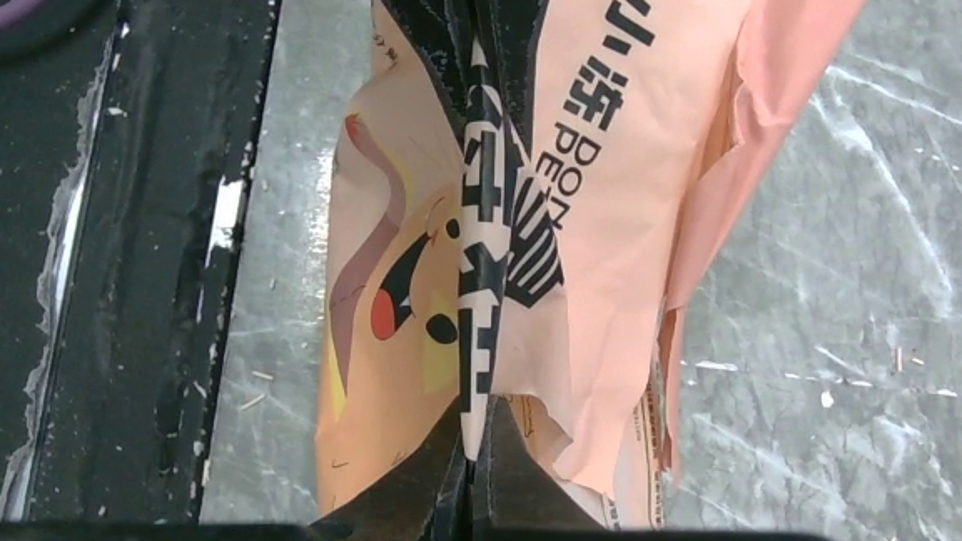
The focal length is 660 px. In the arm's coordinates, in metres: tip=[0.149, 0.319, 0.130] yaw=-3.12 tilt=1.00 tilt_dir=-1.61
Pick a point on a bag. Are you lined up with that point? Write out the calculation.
Bag: pixel (575, 112)
Where the gripper would land if it went straight down: (467, 414)
Error right in the image ≈ 0.023 m
Error up in the image ≈ 0.072 m
Image right, in the arm's axes = (cos(yaw), sin(yaw)) = (cos(-3.12), sin(-3.12)) = (-1.000, -0.022)
Image up, in the arm's axes = (-sin(yaw), cos(yaw)) = (0.022, -1.000)
Move = error right * image right + error up * image up = 0.023 * (-1.000, -0.022) + 0.072 * (0.022, -1.000) = (-0.021, -0.073) m
Target = tip + move = (0.149, 0.319) + (-0.021, -0.073) = (0.128, 0.246) m
Distance to move = sqrt((-0.021)^2 + (-0.073)^2) = 0.076 m
Lined up (within 0.02 m)? 0.076 >= 0.02, so no
